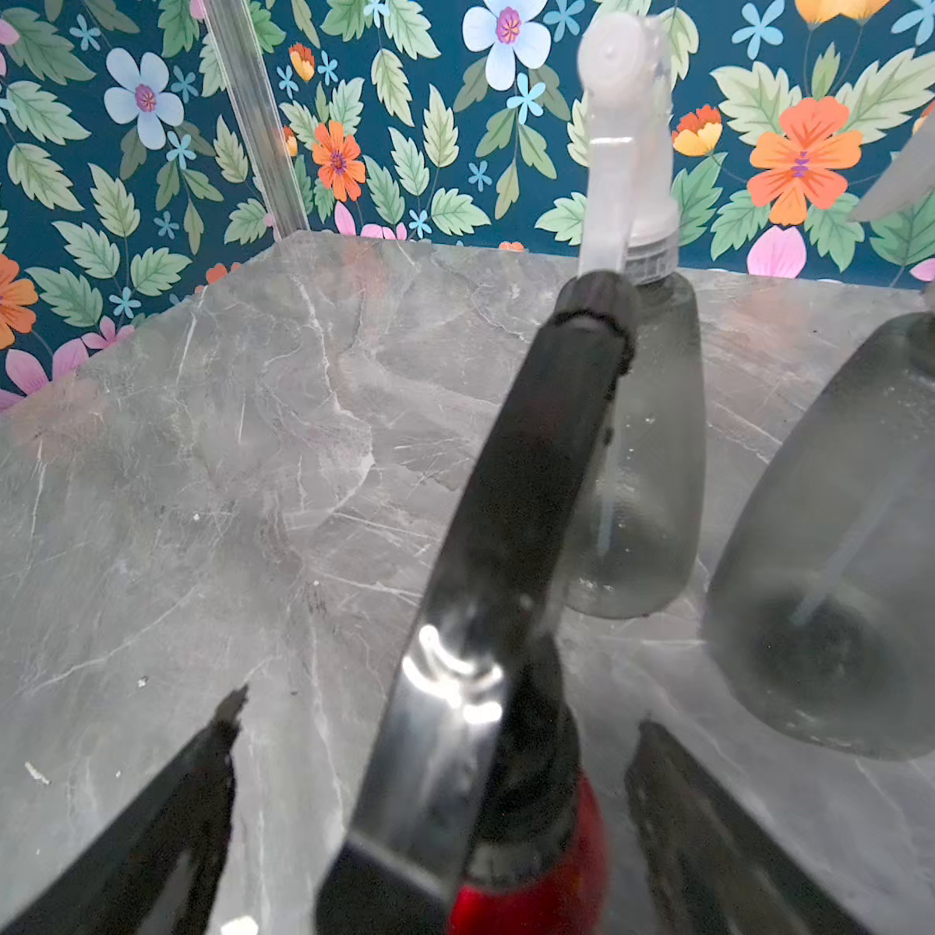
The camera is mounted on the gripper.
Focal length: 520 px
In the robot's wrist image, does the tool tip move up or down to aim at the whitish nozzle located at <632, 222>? up
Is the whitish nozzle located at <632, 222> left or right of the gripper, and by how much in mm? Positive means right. 56
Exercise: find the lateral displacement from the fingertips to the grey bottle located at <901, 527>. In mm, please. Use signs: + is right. 135
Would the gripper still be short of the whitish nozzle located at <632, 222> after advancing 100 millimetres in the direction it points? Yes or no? no
